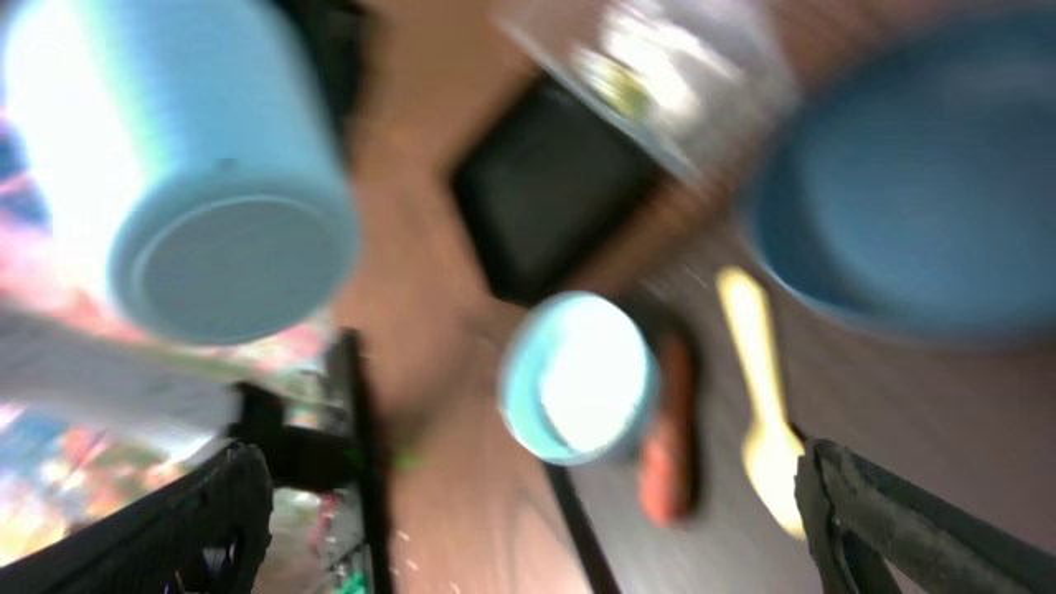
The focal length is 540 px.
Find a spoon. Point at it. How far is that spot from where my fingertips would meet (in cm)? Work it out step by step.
Where the fingertips would meet: at (521, 491), depth ≈ 9.5 cm
Spoon: at (771, 447), depth ≈ 31.3 cm
Forward = object depth - fingertip depth = 31.3 - 9.5 = 21.8 cm
Right of the fingertips ≈ 14.6 cm
Down from the fingertips ≈ 5.5 cm
Straight-line distance = √(forward² + right² + down²) = √(21.8² + 14.6² + 5.5²) = 26.8 cm
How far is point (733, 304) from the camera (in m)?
0.368
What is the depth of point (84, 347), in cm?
40.2
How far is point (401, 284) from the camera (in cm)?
71.5
